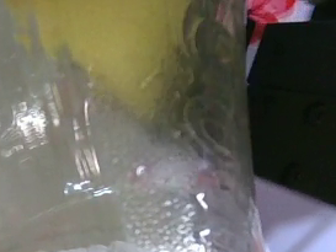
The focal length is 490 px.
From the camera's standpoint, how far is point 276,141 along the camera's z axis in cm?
13.1

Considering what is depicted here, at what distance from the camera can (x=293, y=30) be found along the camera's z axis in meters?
0.138

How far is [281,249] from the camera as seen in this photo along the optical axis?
649 mm

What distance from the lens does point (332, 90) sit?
121 mm

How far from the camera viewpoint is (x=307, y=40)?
0.133 m

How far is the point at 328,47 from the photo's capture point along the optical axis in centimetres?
12.6

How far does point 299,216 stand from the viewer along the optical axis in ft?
2.065

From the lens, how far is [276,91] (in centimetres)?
13.6
